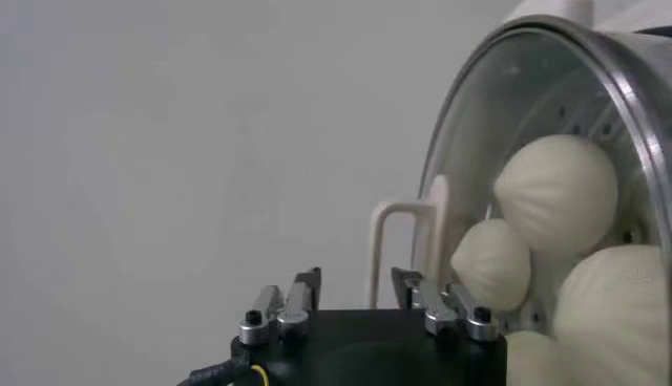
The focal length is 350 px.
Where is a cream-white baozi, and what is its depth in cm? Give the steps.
Location: (557, 184)
Edge pixels: (522, 149), (601, 237)
Apparent size = sqrt((601 - 522)**2 + (237 - 149)**2) = 118 px
True size ~ 6.8 cm
Distance = focal length * true size / apparent size = 350 * 6.8 / 118 = 20.2 cm
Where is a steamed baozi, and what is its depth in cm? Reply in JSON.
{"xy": [610, 326], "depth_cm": 14.6}
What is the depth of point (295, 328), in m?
0.148
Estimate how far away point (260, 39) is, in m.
0.513
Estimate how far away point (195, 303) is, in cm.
51.4
